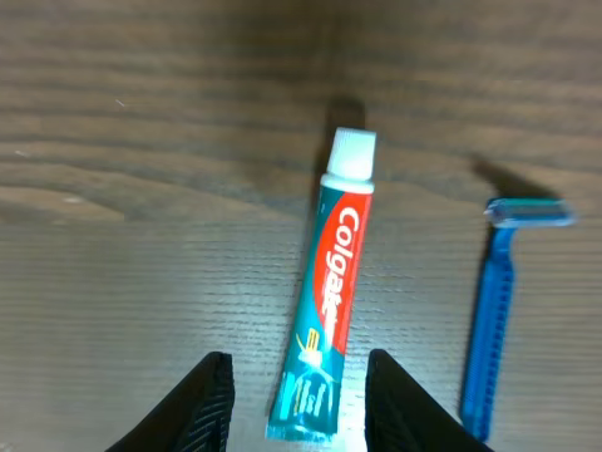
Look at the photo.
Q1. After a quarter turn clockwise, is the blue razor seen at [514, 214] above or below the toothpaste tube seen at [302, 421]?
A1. below

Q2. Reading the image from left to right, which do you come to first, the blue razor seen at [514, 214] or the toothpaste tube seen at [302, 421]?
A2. the toothpaste tube

